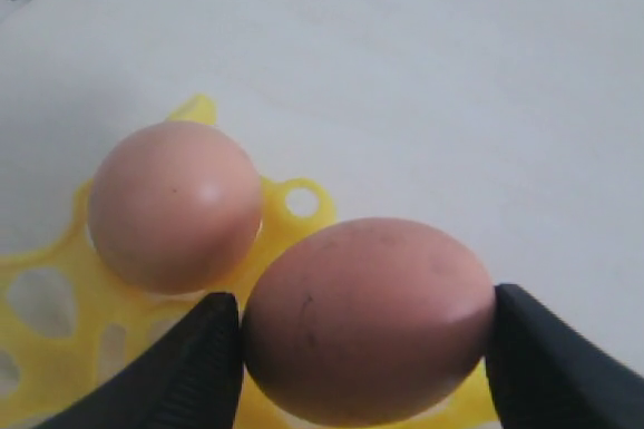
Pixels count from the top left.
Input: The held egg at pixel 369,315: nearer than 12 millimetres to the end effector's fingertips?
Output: No
